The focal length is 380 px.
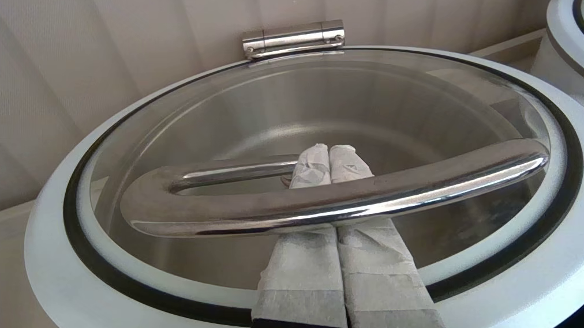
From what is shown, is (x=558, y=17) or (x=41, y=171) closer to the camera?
(x=558, y=17)

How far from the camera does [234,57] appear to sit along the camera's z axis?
46.3cm

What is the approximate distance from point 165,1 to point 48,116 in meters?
0.178

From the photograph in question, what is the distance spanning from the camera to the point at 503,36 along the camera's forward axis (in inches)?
22.28

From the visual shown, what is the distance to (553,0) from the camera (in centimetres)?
36.8

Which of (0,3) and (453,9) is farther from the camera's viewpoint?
(453,9)

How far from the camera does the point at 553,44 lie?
0.336 metres

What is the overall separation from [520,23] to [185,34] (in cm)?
47.9

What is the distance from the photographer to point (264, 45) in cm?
43.4

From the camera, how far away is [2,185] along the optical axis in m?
0.437

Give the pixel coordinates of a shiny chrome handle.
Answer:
[331,198]

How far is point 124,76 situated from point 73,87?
5.4 centimetres

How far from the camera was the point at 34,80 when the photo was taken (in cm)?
39.7

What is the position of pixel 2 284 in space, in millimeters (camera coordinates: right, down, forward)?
(-294, 123, 380)

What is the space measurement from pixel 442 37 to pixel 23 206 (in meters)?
0.571

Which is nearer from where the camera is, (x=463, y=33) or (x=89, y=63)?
(x=89, y=63)

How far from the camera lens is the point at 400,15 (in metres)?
0.496

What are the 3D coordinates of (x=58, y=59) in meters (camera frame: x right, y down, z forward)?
(-0.242, -0.109, 0.397)
